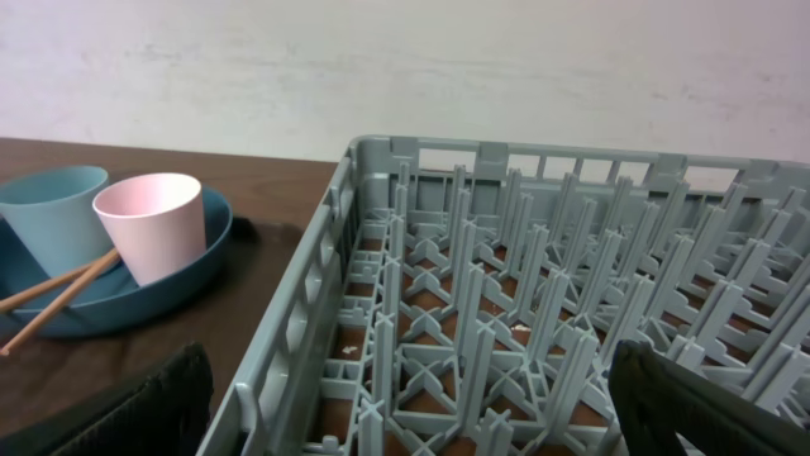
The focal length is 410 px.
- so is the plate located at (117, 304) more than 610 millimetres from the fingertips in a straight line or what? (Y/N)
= N
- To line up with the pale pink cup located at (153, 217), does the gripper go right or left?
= left
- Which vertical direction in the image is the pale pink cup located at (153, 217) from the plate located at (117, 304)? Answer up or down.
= up
